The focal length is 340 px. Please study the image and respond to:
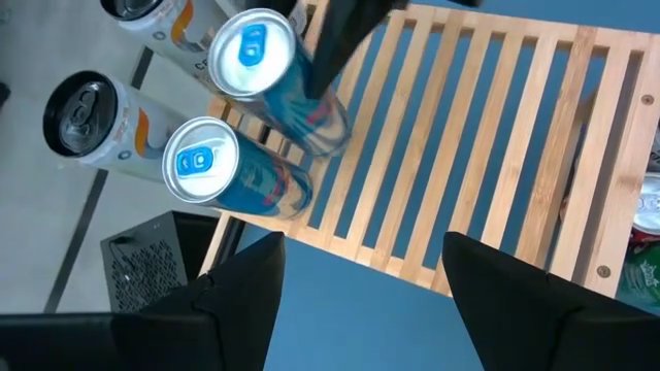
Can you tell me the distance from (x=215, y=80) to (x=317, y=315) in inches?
13.04

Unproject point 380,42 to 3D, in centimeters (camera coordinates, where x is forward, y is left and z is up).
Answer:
(34.7, -4.9, 15.3)

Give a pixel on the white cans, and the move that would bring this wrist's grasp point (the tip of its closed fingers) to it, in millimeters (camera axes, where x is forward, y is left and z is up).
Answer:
[98,123], offset (85, 148, 58)

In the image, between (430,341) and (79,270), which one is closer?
(430,341)

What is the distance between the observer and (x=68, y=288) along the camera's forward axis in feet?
5.261

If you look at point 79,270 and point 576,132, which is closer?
point 576,132

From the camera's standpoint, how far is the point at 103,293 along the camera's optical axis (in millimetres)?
1547

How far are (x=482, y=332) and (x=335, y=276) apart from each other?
1.190ft

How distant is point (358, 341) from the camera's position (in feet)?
1.344

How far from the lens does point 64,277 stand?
1623 mm

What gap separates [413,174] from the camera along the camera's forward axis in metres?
0.313

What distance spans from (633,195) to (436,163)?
0.154 m

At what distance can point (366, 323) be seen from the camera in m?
0.411

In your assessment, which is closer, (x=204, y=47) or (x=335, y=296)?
(x=204, y=47)

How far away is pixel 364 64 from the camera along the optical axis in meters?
0.343

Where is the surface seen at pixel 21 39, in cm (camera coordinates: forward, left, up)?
(201.8, 190.2, 90.9)

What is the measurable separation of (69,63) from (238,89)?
2322 mm

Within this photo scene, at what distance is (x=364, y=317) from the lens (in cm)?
41.3
